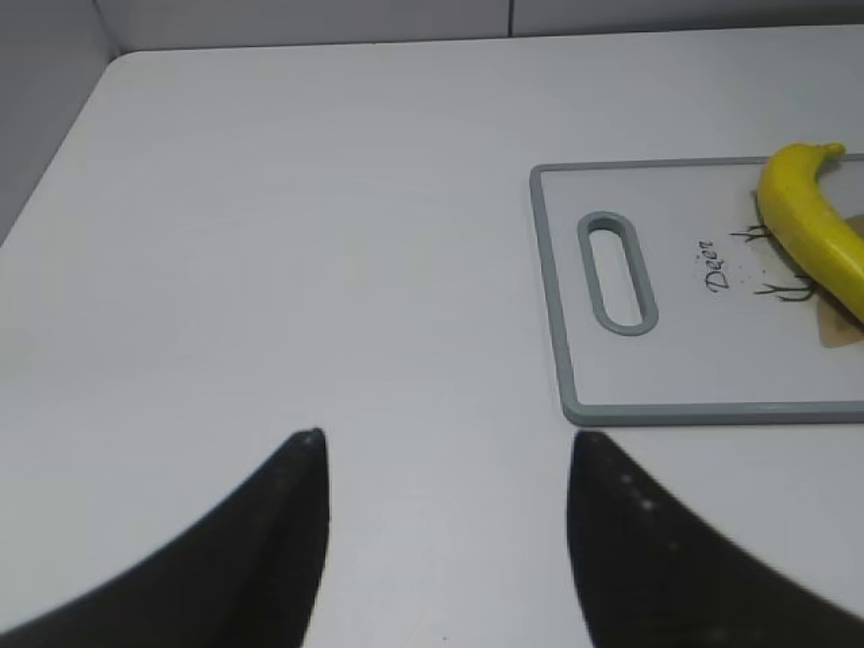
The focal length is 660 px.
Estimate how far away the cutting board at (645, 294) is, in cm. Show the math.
Physical size ≈ 17.1 cm
Edge pixels: (547, 297), (819, 289)
Size in pixels = √((819 - 547)² + (297 - 289)²) = 272 px
Distance from the camera = focal length × physical size / size in pixels = 660 × 17.1 / 272 = 41.5 cm
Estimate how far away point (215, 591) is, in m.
0.07
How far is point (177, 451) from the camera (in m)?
0.38
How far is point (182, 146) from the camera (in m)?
0.56
